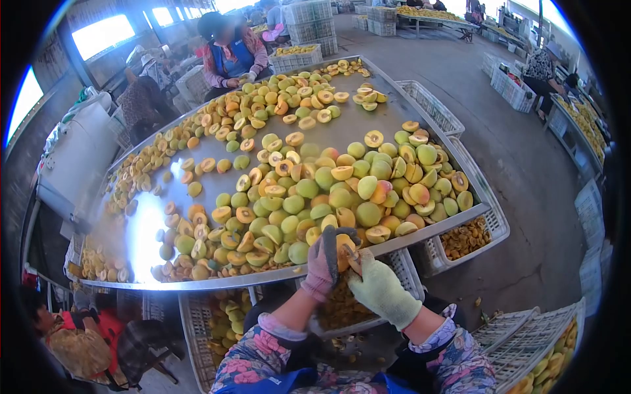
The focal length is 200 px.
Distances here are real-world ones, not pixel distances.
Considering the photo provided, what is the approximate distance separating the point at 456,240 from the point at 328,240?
0.627 metres

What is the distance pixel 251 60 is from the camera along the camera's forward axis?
3.450ft

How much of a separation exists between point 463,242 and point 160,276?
112.1 centimetres

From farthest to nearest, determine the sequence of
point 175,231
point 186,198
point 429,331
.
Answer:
point 186,198 → point 175,231 → point 429,331

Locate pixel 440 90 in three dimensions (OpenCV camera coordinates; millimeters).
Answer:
(1216, -983, 1405)

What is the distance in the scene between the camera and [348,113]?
74.3cm

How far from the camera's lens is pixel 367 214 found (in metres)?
0.455

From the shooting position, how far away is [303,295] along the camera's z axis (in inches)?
12.37

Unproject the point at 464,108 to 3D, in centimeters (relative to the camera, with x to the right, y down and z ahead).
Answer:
(130.8, -74.2, 122.0)

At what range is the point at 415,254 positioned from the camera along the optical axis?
2.426 ft

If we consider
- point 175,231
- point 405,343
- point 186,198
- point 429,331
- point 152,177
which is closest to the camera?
point 429,331

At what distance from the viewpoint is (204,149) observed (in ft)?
2.894

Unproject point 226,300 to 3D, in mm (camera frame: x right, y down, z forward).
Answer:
(-366, 457, 735)

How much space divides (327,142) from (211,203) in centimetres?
45.7

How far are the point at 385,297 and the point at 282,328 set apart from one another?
0.184 meters

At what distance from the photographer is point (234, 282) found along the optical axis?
1.413ft

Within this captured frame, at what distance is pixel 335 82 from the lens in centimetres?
88.8

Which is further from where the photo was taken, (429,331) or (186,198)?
(186,198)

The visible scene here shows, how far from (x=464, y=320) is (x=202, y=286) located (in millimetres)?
1009

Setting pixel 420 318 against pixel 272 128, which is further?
pixel 272 128

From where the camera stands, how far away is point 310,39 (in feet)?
6.201

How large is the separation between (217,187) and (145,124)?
150.1cm
